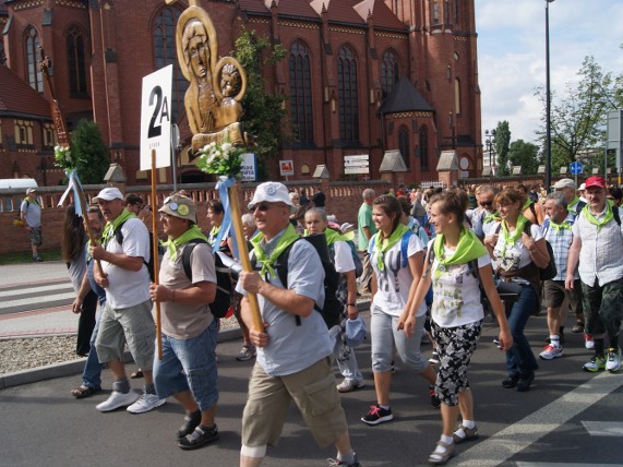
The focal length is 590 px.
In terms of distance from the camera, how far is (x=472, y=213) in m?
10.0

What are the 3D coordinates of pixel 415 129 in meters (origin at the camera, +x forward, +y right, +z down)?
(45.16, 7.83, -7.88)

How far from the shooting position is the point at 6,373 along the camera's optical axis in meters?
6.47

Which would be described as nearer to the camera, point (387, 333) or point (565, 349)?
point (387, 333)

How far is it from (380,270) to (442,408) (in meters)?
1.32

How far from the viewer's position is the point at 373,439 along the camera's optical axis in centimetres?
470

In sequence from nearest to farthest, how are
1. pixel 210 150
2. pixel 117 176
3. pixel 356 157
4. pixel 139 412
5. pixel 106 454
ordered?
pixel 210 150 → pixel 106 454 → pixel 139 412 → pixel 117 176 → pixel 356 157

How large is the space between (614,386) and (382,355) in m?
2.55

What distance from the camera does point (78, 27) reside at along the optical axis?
35.5 m

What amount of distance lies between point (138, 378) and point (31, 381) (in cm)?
117

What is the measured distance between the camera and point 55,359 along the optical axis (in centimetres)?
705

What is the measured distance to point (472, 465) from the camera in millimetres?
4156

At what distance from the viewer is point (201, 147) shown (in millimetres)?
4202

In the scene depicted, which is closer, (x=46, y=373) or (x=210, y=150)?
(x=210, y=150)

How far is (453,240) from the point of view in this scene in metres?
4.39

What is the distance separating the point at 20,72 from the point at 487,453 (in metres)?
38.6

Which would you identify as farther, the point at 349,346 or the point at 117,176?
the point at 117,176

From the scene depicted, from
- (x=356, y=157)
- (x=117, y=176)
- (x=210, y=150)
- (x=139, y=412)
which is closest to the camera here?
(x=210, y=150)

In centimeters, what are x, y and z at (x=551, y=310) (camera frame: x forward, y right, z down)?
(717, 286, 92)

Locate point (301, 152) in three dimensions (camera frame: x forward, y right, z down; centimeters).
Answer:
(4318, -72, -590)

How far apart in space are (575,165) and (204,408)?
28.2 metres

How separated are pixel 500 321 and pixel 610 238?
264 centimetres

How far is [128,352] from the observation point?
287 inches
